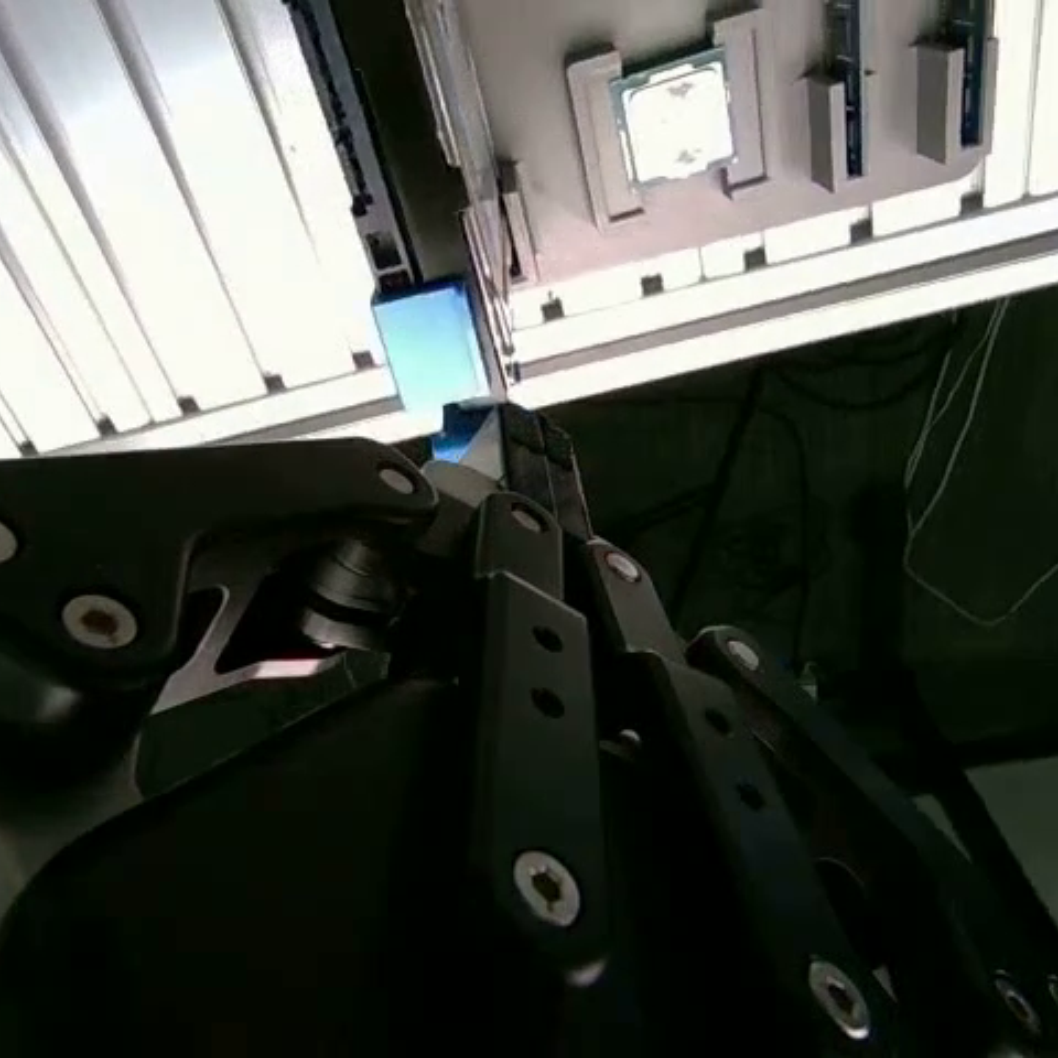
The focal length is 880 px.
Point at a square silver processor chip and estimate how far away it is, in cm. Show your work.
Position in the image: (671, 109)
Opposite edges: (666, 65), (686, 178)
Span in pixels = √((686 − 666)² + (178 − 65)²) = 115 px
Physical span ≈ 3.6 cm
Depth = focal length × physical span / span in pixels = 880 × 3.6 / 115 = 27.5 cm
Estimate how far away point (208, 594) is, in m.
0.097
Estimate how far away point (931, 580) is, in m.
1.461
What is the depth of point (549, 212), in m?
0.318
